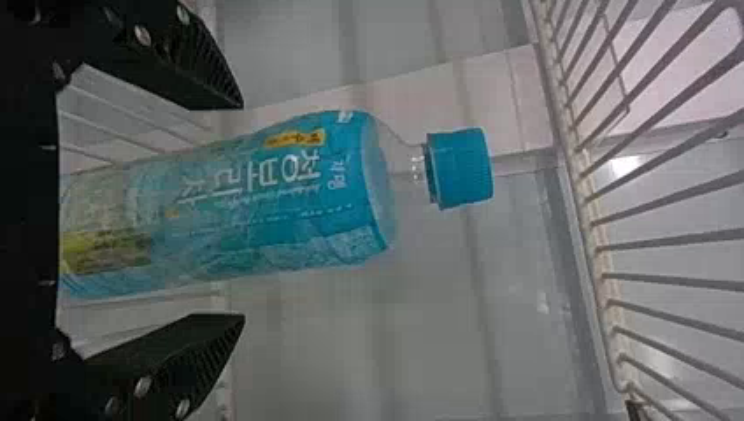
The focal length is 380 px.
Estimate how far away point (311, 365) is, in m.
0.304
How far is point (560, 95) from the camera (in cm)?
26.8
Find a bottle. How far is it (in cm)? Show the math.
Location: (267, 202)
Edge pixels: (263, 130), (281, 269)
Apparent size = sqrt((281 - 263)^2 + (269 - 130)^2) = 140 px
Physical size ≈ 5.8 cm
Depth = focal length * physical size / apparent size = 380 * 5.8 / 140 = 15.7 cm
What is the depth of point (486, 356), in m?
0.279
